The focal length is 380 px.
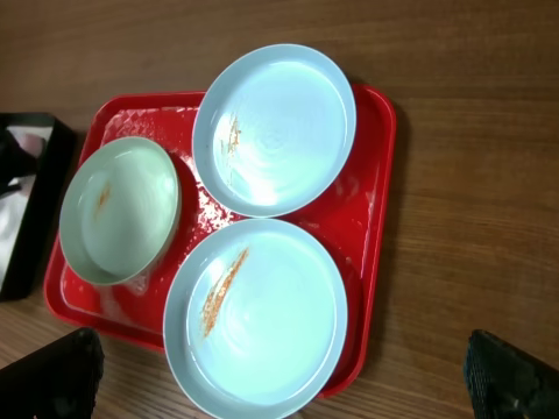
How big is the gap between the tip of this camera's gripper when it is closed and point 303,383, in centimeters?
26.2

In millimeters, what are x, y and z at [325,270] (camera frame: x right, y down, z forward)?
(42, 56, 348)

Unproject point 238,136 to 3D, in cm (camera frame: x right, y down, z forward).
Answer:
(-4.6, -8.2, 42.5)

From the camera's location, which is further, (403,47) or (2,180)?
(2,180)

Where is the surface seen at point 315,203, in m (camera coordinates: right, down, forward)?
(0.036, -0.006, 0.380)

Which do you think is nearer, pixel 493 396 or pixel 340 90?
pixel 493 396

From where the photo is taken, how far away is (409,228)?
34.4cm

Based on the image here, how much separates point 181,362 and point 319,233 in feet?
0.604

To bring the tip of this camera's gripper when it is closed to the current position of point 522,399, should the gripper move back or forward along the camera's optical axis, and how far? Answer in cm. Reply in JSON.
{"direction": "back", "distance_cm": 2.2}

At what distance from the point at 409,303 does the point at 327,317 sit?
0.072 m

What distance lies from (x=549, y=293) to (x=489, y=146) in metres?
0.133

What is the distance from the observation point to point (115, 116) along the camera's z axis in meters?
0.525

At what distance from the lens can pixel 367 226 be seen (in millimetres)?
356

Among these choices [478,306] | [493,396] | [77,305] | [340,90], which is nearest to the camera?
[493,396]

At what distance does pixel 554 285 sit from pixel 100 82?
23.86 inches

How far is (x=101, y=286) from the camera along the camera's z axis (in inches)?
17.99

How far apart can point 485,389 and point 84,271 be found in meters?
0.462

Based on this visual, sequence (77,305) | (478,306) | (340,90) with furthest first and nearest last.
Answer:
(77,305)
(340,90)
(478,306)

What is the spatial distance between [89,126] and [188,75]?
171 millimetres

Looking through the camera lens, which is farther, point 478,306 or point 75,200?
point 75,200

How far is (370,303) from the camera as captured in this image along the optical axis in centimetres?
33.0

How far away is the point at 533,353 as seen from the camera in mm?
286

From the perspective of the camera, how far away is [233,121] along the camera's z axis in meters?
0.429

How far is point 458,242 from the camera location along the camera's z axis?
0.326 metres

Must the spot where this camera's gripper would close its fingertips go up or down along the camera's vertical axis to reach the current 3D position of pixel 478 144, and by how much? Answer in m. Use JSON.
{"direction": "up", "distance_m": 0.093}

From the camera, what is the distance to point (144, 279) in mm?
435

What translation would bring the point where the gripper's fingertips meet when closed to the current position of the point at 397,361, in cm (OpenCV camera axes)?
(10.0, 9.5, 22.5)
